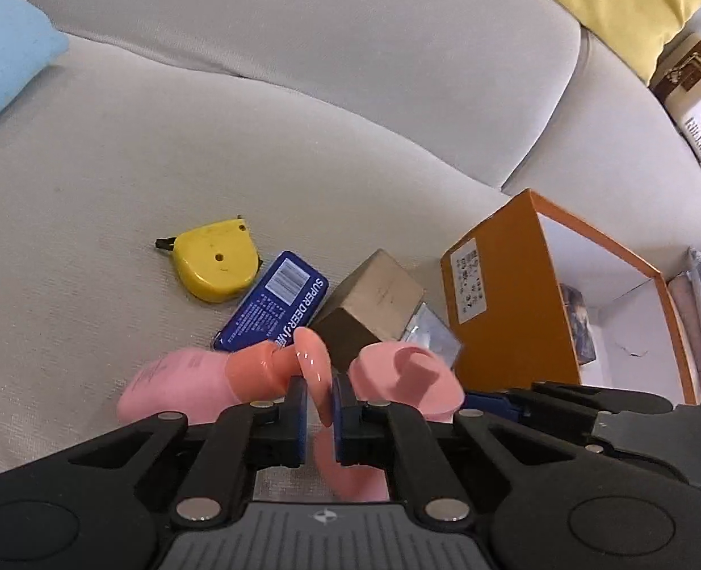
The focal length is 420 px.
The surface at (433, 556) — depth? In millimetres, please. It's 52 millimetres away.
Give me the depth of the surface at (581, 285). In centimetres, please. About 41.3 centimetres.
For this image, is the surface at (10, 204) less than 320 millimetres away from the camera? Yes.
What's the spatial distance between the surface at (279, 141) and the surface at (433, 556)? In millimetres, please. Estimated: 352 millimetres.
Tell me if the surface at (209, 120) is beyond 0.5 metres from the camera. No.
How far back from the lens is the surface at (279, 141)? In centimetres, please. It's 35.5 centimetres away.
